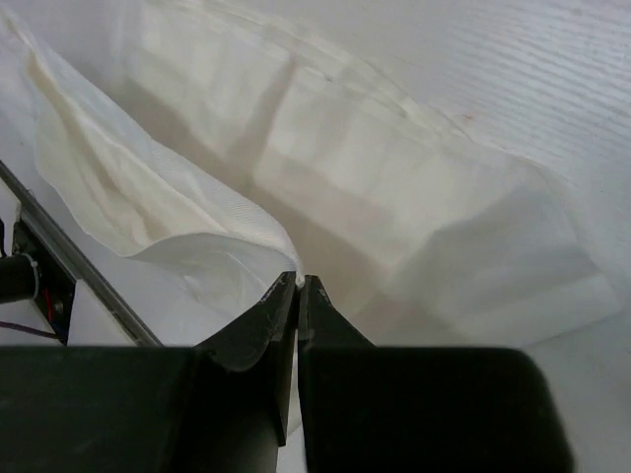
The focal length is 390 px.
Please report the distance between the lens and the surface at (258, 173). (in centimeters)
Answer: around 29 centimeters
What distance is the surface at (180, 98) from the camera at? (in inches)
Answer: around 13 inches
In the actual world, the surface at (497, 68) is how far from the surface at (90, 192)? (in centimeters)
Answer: around 30 centimeters
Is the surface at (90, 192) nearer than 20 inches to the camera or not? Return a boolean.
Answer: true
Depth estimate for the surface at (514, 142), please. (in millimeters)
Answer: around 191 millimeters
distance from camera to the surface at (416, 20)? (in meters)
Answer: around 0.21 meters
